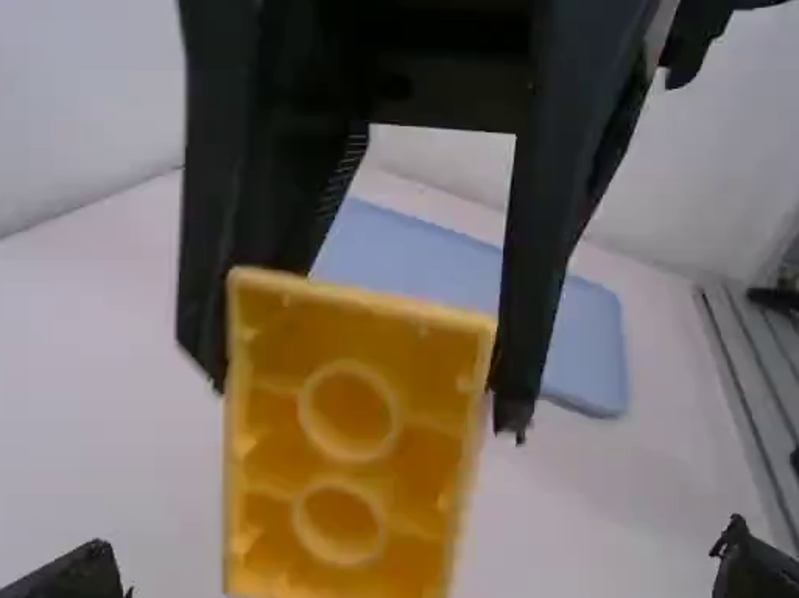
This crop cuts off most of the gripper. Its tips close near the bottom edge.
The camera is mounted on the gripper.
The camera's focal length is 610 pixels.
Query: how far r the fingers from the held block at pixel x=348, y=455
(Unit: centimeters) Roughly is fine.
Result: 3
